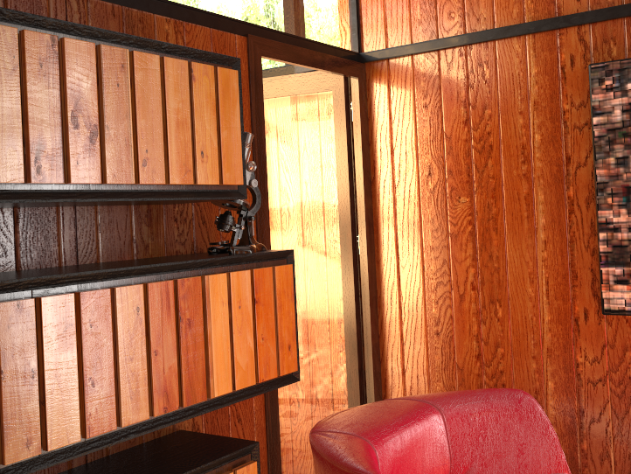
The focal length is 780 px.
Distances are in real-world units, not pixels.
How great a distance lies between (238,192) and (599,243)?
131 centimetres

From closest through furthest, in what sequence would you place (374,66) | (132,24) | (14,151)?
1. (14,151)
2. (132,24)
3. (374,66)

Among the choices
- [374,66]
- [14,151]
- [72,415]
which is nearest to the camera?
[14,151]

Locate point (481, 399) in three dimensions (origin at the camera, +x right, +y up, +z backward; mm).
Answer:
(306, -299, -1431)

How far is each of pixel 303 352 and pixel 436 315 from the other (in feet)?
2.06

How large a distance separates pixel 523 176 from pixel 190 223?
4.11 feet

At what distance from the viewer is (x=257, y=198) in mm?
2311

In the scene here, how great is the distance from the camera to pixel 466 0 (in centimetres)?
294

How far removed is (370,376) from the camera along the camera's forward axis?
10.5 feet

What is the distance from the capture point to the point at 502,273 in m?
2.91

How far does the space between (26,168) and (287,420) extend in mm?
2098

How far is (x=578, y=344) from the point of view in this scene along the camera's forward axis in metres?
2.76

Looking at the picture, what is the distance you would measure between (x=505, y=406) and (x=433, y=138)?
177 cm

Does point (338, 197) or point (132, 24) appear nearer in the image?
point (132, 24)

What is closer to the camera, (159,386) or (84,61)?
(84,61)

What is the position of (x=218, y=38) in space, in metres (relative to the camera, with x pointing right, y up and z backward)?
(-0.31, 0.64, -2.51)

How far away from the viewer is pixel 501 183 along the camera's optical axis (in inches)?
114

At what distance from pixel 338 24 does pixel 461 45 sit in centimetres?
52

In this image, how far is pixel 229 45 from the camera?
255 cm

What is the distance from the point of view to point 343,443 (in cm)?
118

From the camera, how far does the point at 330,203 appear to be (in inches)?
129

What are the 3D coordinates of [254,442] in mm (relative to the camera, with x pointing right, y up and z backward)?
(-164, -561, -2151)

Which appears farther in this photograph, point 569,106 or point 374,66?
point 374,66
